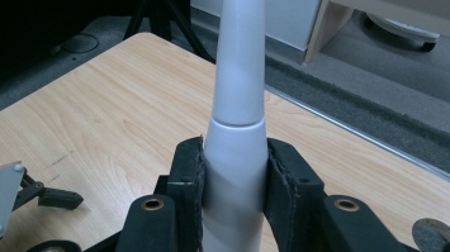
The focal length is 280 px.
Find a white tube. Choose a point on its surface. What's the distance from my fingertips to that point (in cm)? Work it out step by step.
Where the fingertips would meet: at (230, 158), depth ≈ 11.2 cm
White tube: at (236, 142), depth ≈ 8.3 cm
Ahead = object depth - fingertip depth = 8.3 - 11.2 = -2.9 cm
Right of the fingertips ≈ 0.0 cm
Down from the fingertips ≈ -0.7 cm
Distance = √(ahead² + right² + down²) = √((-2.9)² + 0.0² + (-0.7)²) = 3.0 cm
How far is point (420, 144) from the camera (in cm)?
109.7
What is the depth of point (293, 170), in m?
0.08
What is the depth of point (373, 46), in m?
1.49
